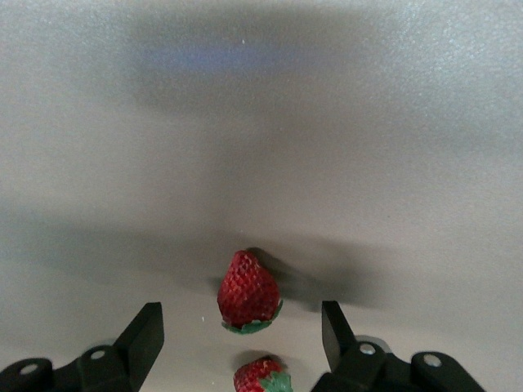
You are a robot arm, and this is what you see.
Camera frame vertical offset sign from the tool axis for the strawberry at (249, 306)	up
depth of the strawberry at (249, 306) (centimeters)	14
